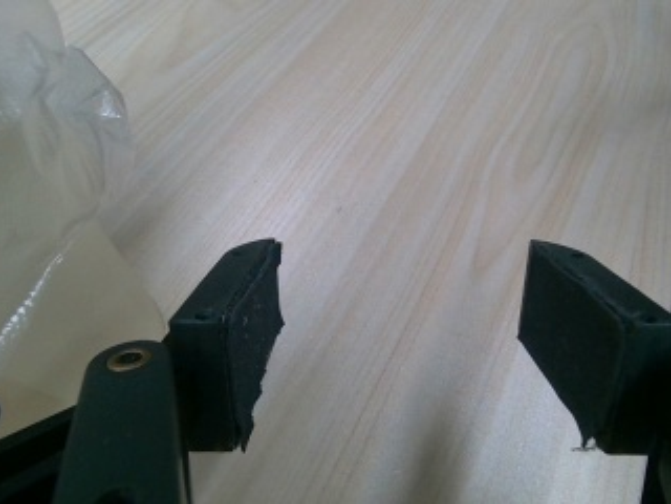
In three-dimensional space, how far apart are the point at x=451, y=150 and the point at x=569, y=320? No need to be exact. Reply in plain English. 128mm or so.
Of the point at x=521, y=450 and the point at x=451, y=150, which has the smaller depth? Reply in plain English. The point at x=521, y=450 is nearer the lens.
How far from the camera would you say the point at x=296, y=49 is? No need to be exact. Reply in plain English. 239mm, roughly.
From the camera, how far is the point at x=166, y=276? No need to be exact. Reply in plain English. Roughly 171mm from the viewpoint.
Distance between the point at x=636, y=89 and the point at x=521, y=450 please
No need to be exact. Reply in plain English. Roughly 185mm in a straight line.
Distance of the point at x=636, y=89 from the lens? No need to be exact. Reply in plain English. Around 213mm.
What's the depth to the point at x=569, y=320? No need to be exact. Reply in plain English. 83mm.
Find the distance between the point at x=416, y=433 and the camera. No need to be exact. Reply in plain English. It's roughly 137mm from the lens.
